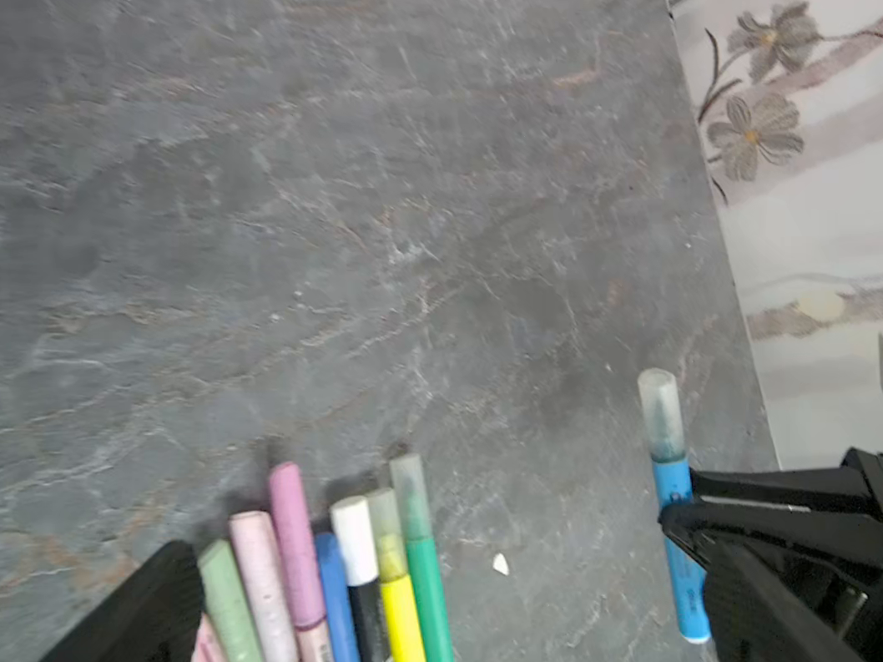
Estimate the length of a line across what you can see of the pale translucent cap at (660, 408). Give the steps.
Physical size ≈ 3.8 cm
Opposite edges: (655, 368), (668, 461)
Apparent size = √((668 − 655)² + (461 − 368)²) = 94 px
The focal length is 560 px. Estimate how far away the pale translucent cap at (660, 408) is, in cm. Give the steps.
Distance from the camera = focal length × physical size ÷ apparent size = 560 × 3.8 ÷ 94 = 22.6 cm
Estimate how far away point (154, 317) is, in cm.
22.2
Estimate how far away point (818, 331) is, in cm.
64.6
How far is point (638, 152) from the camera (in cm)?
53.3
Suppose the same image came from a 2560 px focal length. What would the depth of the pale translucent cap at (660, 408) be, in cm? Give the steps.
Distance from the camera = focal length × physical size ÷ apparent size = 2560 × 3.8 ÷ 94 = 103.5 cm
